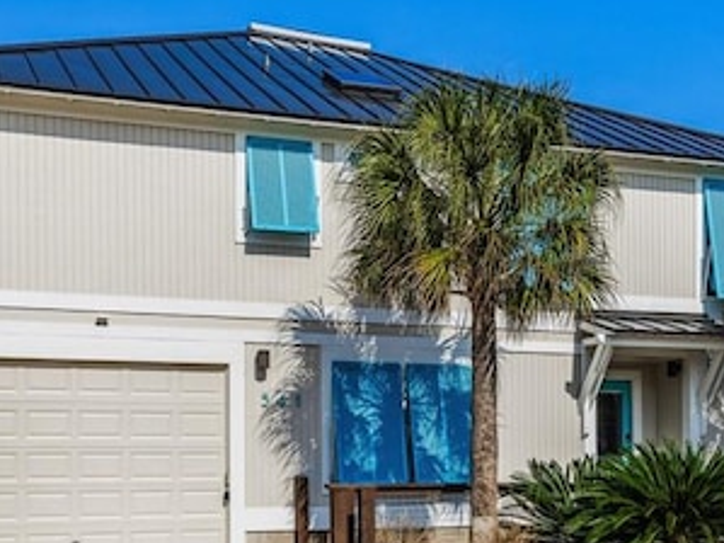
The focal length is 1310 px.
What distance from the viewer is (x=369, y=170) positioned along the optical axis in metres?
12.9

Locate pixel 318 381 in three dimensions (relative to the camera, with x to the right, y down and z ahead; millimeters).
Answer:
(-478, 1220, 14522)

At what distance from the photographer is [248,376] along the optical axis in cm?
1430

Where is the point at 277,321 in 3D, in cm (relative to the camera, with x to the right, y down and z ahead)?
(-92, 55, 1449)

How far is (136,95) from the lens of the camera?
14026 mm

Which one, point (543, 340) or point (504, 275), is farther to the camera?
point (543, 340)

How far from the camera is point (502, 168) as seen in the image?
12761 millimetres

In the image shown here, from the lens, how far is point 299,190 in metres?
14.5

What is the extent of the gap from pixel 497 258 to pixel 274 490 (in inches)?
146

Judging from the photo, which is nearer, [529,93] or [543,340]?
[529,93]

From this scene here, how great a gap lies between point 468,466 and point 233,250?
3.60 meters

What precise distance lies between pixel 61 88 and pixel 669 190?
735 cm

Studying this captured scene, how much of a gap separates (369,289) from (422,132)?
5.77ft

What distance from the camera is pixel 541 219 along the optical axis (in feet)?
42.0

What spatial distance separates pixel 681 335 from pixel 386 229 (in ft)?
14.1

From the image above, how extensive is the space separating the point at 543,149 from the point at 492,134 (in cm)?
55

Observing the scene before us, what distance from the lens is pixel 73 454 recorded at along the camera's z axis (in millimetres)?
13720

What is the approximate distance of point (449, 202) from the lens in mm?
12621

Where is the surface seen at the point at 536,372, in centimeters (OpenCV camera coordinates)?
(207, 119, 1539)

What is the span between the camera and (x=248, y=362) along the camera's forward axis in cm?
1433

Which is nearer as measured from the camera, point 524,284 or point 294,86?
point 524,284
